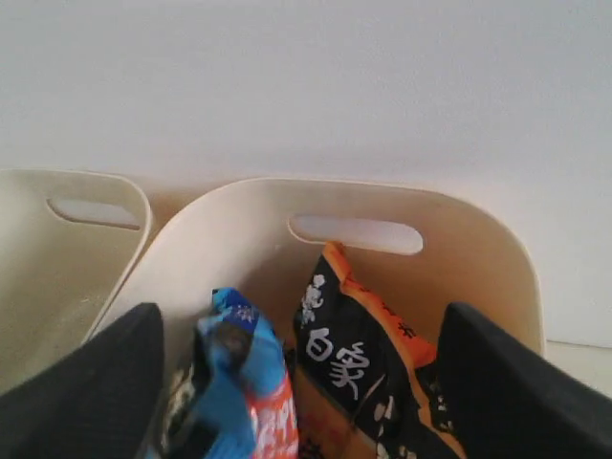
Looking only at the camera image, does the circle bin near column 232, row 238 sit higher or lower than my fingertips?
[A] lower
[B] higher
[B]
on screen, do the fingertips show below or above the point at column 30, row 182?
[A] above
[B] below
[B]
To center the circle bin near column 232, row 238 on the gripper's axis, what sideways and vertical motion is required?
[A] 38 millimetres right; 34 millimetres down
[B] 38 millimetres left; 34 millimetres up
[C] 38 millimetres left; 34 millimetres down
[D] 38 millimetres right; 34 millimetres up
[C]
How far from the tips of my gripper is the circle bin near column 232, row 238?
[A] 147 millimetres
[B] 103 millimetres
[A]
